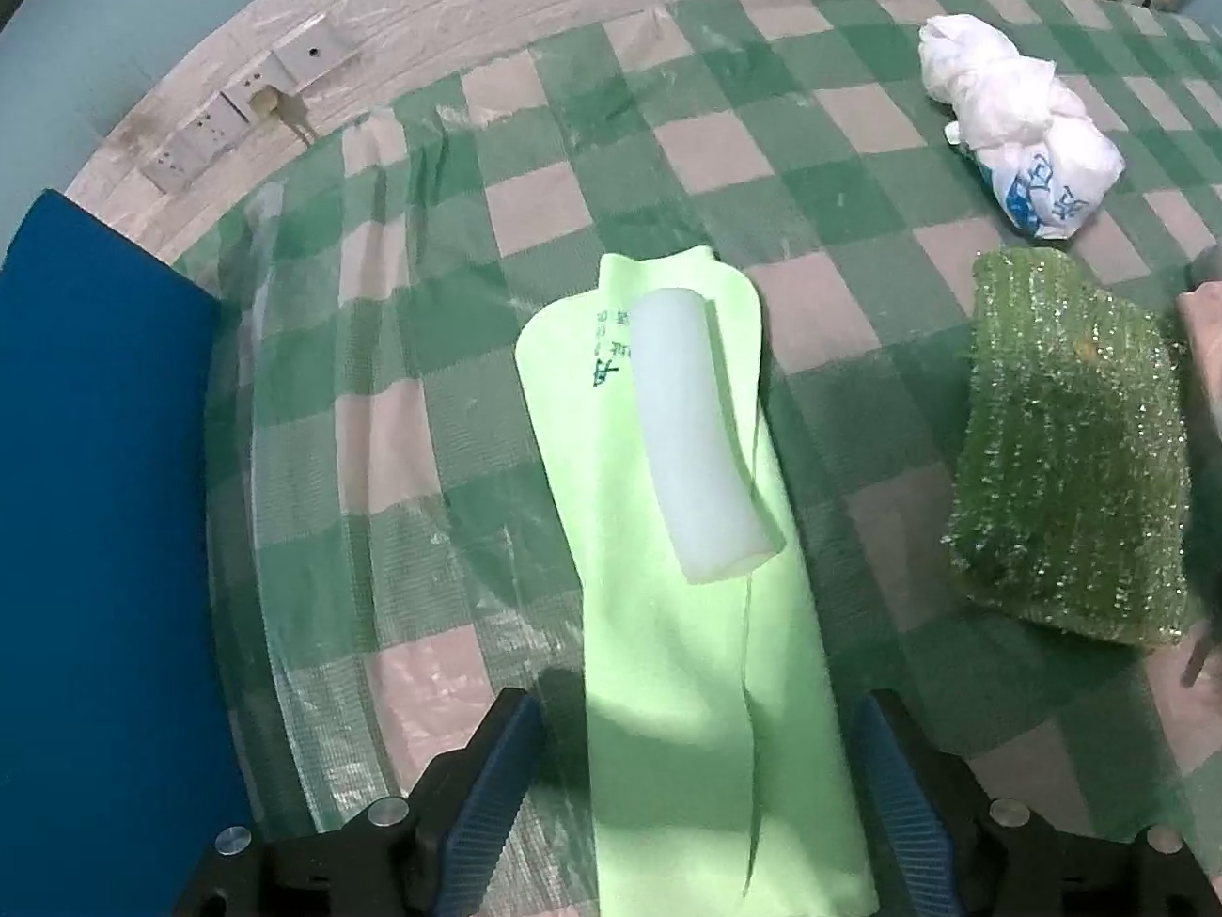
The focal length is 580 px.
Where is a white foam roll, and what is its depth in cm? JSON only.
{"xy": [693, 437], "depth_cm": 12.6}
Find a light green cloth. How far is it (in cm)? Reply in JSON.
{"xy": [708, 664], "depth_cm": 12.0}
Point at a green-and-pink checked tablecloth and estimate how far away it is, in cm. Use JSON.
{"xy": [398, 437], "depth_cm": 13.5}
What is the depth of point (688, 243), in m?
0.149
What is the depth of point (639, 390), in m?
0.130
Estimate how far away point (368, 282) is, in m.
0.145
